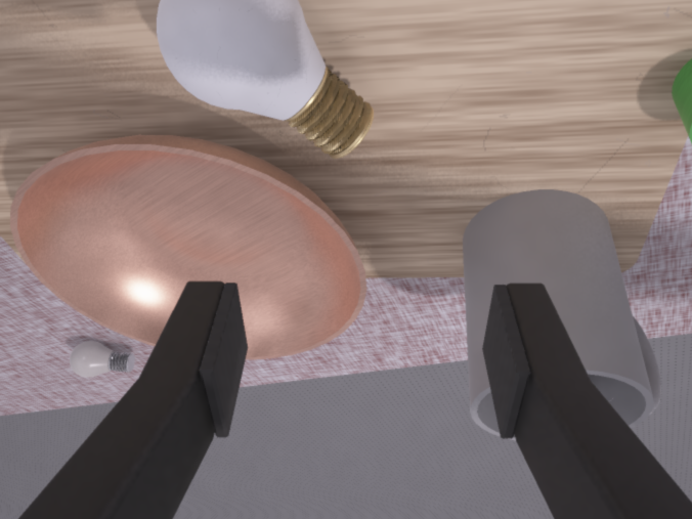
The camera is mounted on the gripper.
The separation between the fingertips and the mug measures 6.3 inches.
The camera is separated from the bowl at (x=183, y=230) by 12.4 inches.
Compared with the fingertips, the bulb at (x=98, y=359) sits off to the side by 7.5 inches to the left.
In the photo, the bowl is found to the left of the gripper.
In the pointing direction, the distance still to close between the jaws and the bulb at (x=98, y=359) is 7.9 inches.
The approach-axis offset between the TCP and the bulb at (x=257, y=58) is 3.9 inches.
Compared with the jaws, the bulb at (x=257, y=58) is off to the left.
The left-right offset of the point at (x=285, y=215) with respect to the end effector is 1.7 inches to the left.
